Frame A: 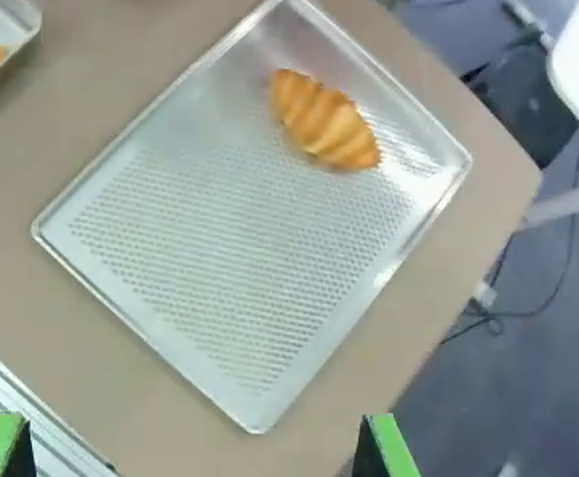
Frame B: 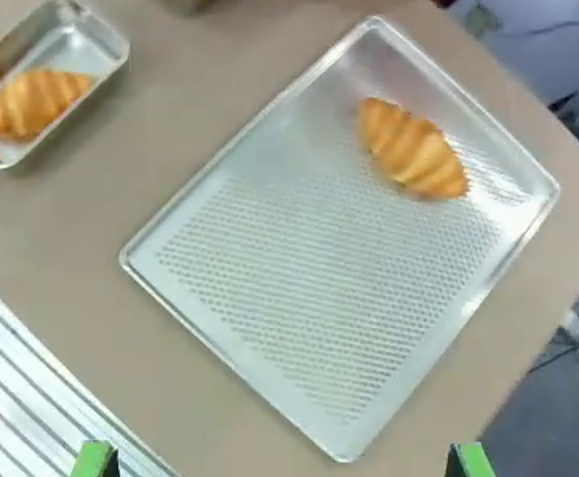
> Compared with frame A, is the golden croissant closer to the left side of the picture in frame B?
no
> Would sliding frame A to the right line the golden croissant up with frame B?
yes
